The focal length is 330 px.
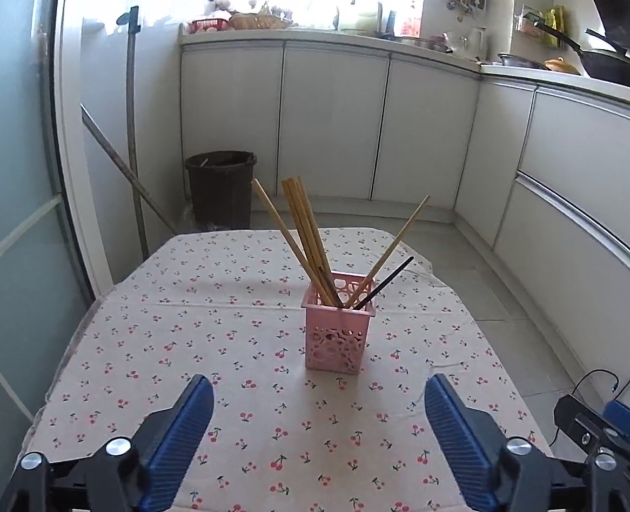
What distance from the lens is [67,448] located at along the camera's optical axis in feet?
0.792

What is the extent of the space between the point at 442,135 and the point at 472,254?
1.665 ft

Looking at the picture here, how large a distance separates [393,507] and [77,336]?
473mm

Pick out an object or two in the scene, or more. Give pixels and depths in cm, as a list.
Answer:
- dark bin (220, 188): 105.4 cm

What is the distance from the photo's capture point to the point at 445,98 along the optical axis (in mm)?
1181

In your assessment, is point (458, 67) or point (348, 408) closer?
point (348, 408)

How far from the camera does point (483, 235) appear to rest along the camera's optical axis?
118.8 cm

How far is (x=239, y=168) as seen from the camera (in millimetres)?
1045

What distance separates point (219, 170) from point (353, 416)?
35.02 inches

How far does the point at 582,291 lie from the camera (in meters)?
0.657

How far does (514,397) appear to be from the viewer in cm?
35.2

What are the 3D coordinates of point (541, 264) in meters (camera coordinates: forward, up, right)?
(0.840, -0.007, 0.679)

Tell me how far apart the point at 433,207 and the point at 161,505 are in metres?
1.525

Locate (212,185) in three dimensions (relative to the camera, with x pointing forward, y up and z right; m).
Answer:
(1.047, 0.238, -0.334)

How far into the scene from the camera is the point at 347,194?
4.593 ft

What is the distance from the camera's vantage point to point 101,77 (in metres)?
0.580

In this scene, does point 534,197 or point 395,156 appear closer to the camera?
point 534,197

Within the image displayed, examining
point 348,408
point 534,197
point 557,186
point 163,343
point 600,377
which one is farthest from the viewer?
point 534,197
